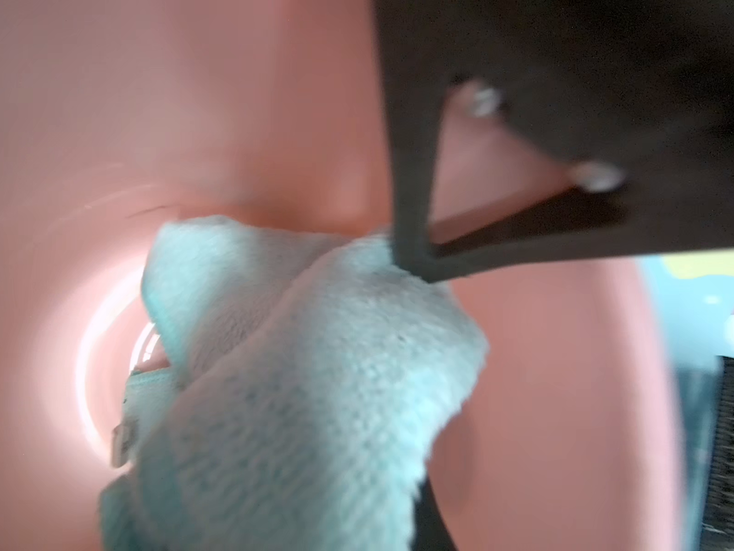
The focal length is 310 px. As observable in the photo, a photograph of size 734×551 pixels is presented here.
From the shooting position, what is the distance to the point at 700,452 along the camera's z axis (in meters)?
0.351

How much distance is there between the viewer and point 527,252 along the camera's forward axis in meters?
0.066

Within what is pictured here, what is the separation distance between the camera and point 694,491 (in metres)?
0.347

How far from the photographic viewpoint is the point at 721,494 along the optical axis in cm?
33.0

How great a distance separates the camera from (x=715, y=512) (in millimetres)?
329

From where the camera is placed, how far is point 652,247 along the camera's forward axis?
0.052 metres

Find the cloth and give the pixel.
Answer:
[302,381]

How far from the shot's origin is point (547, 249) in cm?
6.3

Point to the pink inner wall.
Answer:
(88, 119)
